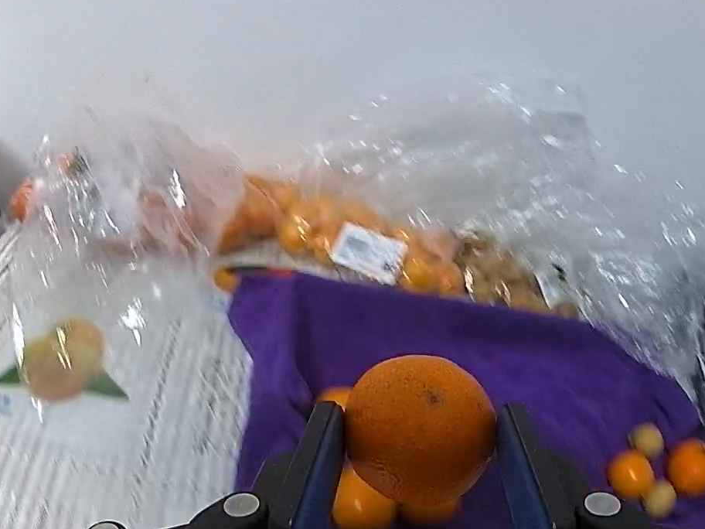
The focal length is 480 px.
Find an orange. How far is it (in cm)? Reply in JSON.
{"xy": [420, 421], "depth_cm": 10.9}
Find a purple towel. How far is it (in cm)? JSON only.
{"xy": [313, 334], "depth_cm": 30.2}
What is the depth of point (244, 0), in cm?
33.8
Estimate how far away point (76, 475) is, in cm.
17.7
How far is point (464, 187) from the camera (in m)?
0.443
